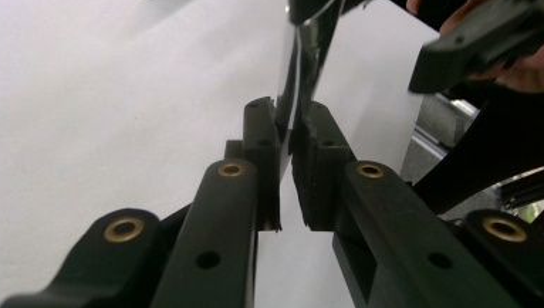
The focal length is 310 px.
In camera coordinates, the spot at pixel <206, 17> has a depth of 296 mm.
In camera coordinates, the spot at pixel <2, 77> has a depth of 197 mm.
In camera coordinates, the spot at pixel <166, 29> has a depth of 269 mm.
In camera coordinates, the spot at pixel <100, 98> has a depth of 215 mm.
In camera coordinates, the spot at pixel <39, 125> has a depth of 191 mm.
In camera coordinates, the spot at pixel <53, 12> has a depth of 236 mm.
